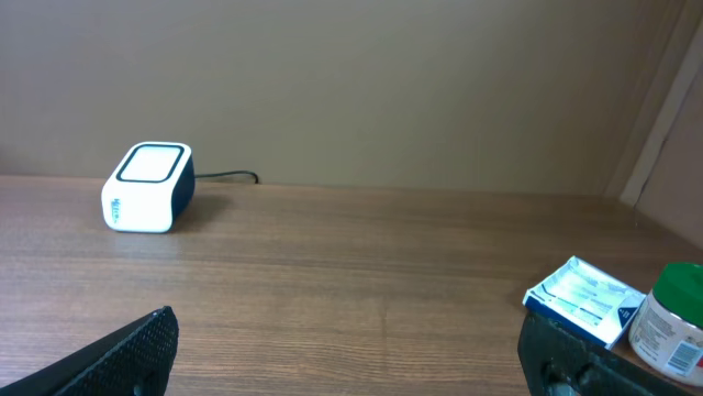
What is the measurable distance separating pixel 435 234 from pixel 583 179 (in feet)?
1.153

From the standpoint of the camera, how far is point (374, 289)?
0.395m

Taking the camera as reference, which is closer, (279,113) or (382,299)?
(382,299)

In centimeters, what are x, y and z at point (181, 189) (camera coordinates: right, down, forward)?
(-23.0, -1.0, 49.0)

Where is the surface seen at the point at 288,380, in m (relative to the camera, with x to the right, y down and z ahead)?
(-0.049, 0.148, 0.288)

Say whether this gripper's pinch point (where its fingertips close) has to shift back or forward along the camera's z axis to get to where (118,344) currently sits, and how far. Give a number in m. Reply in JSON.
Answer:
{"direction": "back", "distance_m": 0.023}

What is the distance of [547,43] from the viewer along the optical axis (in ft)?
1.789

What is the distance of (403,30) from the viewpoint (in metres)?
0.532

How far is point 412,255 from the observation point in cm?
45.7

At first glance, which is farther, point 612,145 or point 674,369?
point 612,145

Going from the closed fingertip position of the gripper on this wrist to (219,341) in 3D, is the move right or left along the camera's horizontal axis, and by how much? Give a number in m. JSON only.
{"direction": "left", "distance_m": 0.116}

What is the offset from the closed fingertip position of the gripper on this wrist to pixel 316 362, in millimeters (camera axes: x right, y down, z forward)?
(-27, 107, 210)

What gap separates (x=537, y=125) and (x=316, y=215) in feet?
1.326

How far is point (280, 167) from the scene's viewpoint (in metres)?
0.626

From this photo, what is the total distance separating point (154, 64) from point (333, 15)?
0.932 ft

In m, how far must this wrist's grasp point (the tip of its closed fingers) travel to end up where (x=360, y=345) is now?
0.249

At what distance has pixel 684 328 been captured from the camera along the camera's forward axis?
289 millimetres

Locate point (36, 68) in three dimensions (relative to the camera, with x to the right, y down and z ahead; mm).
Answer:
(-478, -196, 542)

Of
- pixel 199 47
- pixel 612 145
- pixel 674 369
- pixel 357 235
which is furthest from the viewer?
pixel 612 145

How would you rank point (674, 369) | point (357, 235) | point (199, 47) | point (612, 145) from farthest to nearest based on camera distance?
point (612, 145) → point (199, 47) → point (357, 235) → point (674, 369)

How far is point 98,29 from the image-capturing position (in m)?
0.520

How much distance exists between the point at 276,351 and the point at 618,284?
1.218 feet

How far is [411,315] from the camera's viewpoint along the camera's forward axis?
1.189 ft

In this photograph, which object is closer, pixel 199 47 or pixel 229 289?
pixel 229 289

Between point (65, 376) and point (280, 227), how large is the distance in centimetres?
44.9

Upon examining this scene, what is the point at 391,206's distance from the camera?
1.908 ft

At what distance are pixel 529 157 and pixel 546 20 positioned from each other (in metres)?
0.221
